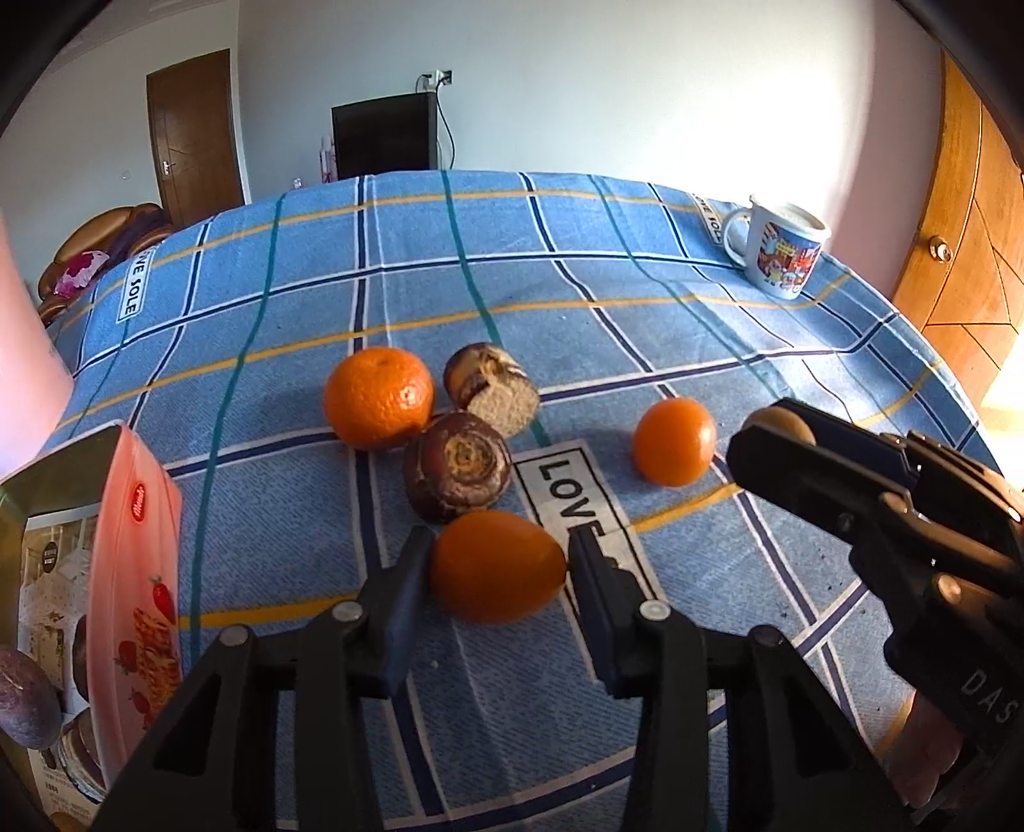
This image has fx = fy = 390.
Sorting detections by x descending, would the printed mug come before or after an object sitting exactly at the image centre?
[A] before
[B] after
Answer: [A]
In standard image pixel coordinates, would the check x(the purple-brown fruit at <456, 463>) > x(the printed mug) pass?
[A] yes
[B] no
Answer: [B]
